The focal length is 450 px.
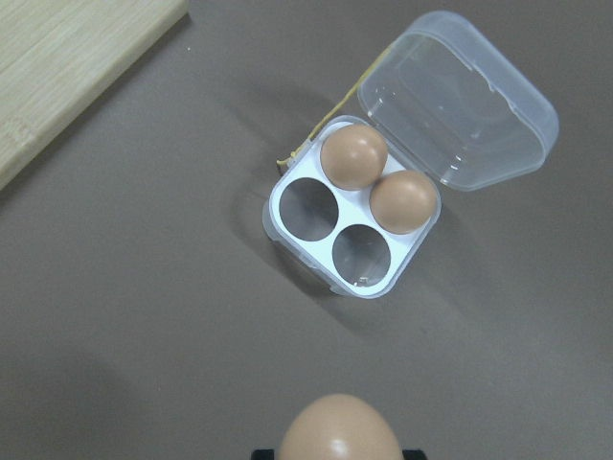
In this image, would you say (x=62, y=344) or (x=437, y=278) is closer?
(x=62, y=344)

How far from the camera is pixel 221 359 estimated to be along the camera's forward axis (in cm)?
29.1

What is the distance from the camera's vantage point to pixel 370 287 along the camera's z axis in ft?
0.97

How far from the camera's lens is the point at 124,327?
27.7 cm

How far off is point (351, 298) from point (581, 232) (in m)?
0.23

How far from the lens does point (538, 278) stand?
1.235ft

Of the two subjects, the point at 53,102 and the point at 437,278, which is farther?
the point at 437,278

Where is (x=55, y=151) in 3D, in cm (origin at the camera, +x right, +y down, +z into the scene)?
(-16.0, -5.1, 28.3)

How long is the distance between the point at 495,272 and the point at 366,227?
0.420 ft

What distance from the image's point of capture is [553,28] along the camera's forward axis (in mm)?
433

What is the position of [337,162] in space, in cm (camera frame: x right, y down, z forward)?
(2.0, -4.6, 28.9)

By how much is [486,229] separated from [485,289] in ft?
0.16

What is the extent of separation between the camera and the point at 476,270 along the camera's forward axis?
36.0cm

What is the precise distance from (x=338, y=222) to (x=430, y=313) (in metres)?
0.11

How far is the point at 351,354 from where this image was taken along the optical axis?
0.32m

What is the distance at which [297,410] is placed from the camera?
29.9 centimetres

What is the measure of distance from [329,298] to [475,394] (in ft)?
0.45

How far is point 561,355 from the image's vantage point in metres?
0.37

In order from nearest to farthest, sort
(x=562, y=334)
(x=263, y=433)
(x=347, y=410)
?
(x=347, y=410) → (x=263, y=433) → (x=562, y=334)

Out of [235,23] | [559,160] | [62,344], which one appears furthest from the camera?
[559,160]

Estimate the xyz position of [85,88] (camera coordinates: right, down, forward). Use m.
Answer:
(-0.139, -0.091, 0.280)

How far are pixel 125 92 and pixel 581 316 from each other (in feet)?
1.33

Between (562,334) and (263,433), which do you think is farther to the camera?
(562,334)
